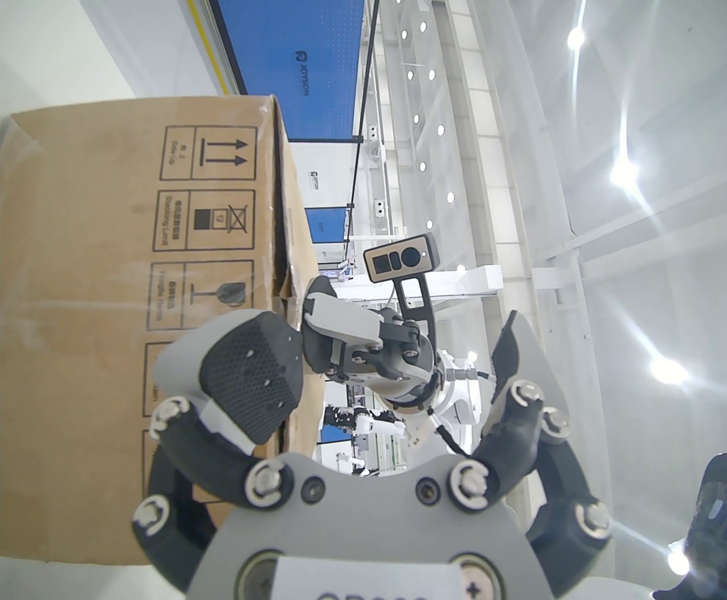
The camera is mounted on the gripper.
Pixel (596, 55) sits 4.15 m from the camera.
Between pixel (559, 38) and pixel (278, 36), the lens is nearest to pixel (278, 36).
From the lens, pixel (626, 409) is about 4.04 m away.
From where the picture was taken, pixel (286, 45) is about 1.85 m away.
